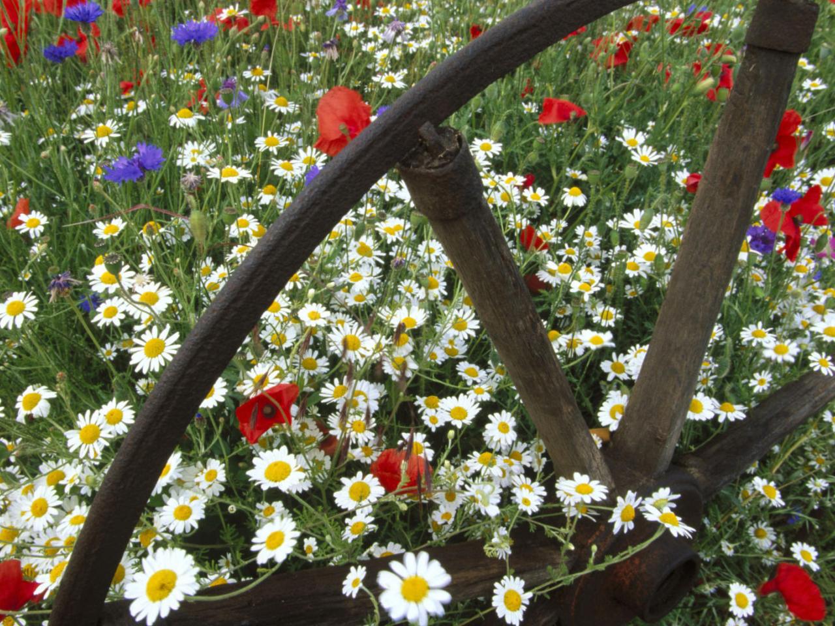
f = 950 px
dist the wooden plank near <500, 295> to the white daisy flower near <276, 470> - 19.1 centimetres.
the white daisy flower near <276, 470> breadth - 3.5 centimetres.
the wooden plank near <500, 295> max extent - 23.0 centimetres.
